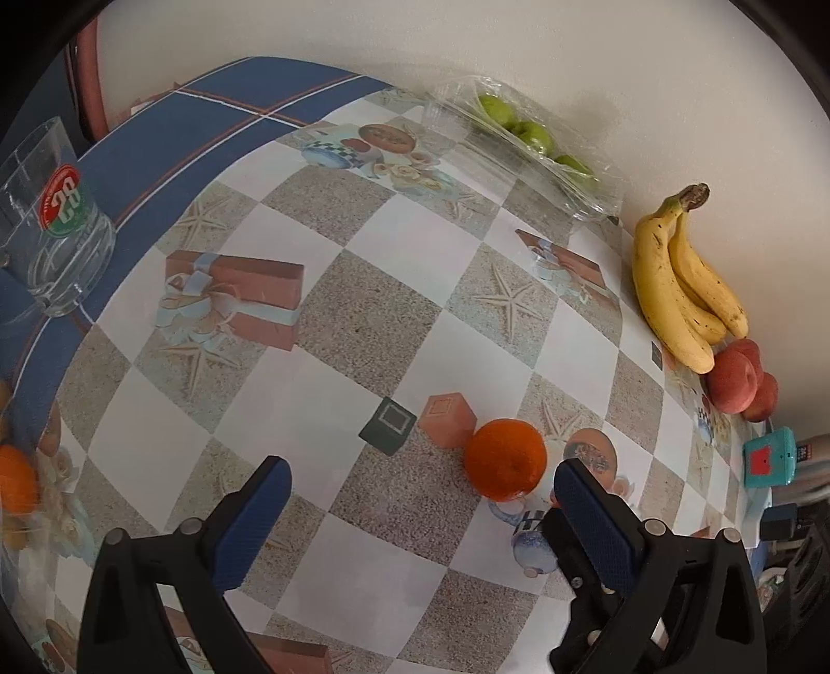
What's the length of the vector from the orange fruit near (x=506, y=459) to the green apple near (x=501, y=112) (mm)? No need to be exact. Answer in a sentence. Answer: The estimated distance from the green apple near (x=501, y=112) to the orange fruit near (x=506, y=459) is 306 mm.
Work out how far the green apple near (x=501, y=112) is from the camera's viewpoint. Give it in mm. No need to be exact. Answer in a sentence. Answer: Along the camera's viewing axis, the green apple near (x=501, y=112) is 230 mm out.
